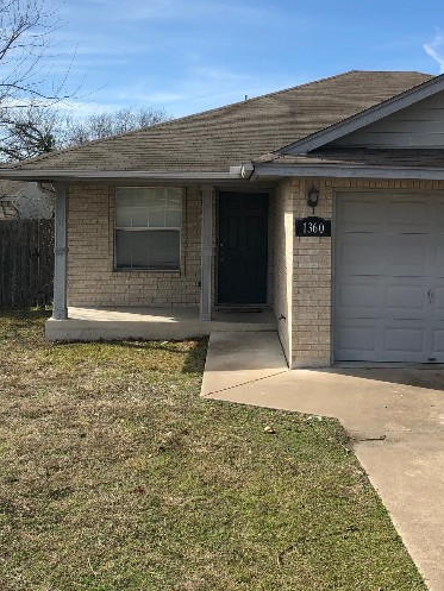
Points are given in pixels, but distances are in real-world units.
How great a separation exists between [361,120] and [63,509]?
18.7 feet

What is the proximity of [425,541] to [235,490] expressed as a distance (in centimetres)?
135

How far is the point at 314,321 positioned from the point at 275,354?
3.64ft

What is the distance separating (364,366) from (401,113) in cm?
322

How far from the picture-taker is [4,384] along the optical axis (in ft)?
26.7

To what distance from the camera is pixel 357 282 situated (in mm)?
8592

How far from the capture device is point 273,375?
27.1ft

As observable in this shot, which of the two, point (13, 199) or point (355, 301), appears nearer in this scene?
point (355, 301)

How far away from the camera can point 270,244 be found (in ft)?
41.1

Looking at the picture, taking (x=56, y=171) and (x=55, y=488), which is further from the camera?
(x=56, y=171)

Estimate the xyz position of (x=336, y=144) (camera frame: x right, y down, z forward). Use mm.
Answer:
(1447, -1914, 8542)

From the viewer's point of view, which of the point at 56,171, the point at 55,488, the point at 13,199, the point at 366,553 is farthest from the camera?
the point at 13,199

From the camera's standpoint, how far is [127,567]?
394cm

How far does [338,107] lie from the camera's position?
11.8 m

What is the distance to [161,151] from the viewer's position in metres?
10.9

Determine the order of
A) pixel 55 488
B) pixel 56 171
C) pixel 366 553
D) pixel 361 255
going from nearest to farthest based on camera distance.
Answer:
pixel 366 553 < pixel 55 488 < pixel 361 255 < pixel 56 171

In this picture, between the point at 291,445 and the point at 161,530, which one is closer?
the point at 161,530

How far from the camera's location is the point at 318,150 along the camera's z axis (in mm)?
8386

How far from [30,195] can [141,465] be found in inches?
994

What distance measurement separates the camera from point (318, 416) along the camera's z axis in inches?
263

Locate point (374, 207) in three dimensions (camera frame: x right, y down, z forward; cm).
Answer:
(190, -110, 848)

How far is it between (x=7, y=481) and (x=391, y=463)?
2.91m

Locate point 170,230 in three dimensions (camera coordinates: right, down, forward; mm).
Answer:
(-910, -1171, 12200)
